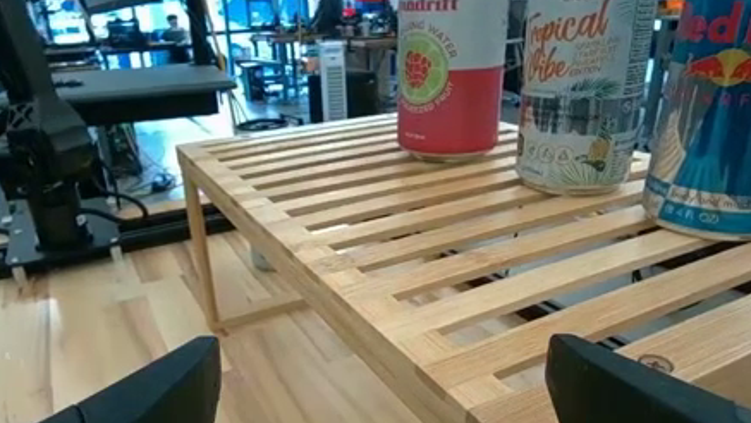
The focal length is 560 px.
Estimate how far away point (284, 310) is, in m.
0.533
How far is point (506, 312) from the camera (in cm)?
18.5
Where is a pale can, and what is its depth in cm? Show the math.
Location: (592, 7)
Opposite edges: (522, 66), (644, 72)
Apparent size = √((644 − 522)² + (72 − 66)²) = 122 px
Physical size ≈ 5.5 cm
Distance from the camera = focal length × physical size / apparent size = 560 × 5.5 / 122 = 25.2 cm
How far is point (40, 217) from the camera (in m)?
0.644
